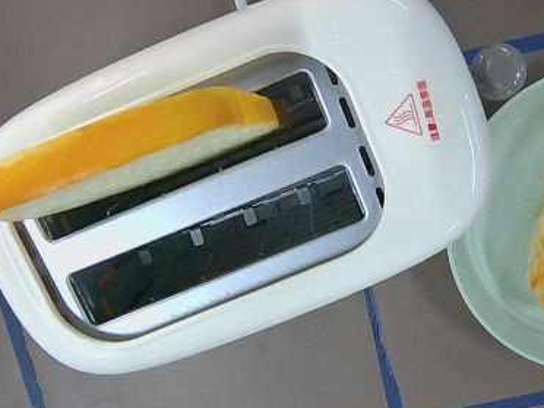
What's the depth of the toaster at (236, 195) in this frame?
(A) 28.8 centimeters (B) 62.6 centimeters (C) 136.1 centimeters
Answer: A
Which object, the spot at pixel (426, 79) or the spot at pixel (13, 353), has more distance to the camera?
(A) the spot at pixel (13, 353) (B) the spot at pixel (426, 79)
Answer: A
I'm checking: the spot at pixel (202, 51) further than 12 centimeters from the camera?
(A) No (B) Yes
Answer: B
distance camera the red warning triangle at (407, 117)
(A) 43.8 centimeters (B) 27.2 centimeters
Answer: B
How much extra distance from the camera does the spot at pixel (414, 284) have compared with the spot at pixel (467, 82)?
(A) 18.1 centimeters (B) 9.5 centimeters
Answer: A
